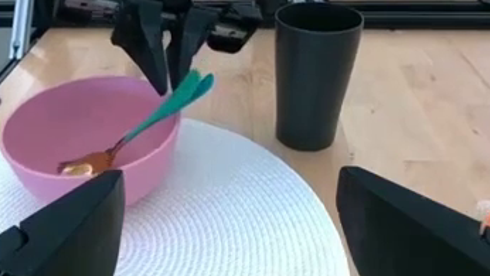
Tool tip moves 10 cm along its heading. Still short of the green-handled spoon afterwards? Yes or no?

Yes.

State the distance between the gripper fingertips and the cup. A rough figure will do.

Something like 31 cm.

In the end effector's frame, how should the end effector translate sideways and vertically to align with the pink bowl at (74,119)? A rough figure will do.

The gripper should go 12 cm left and 11 cm down.

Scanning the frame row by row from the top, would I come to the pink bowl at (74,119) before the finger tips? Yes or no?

Yes.

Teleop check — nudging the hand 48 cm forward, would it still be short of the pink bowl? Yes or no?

No.

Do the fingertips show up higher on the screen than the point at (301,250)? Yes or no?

Yes.

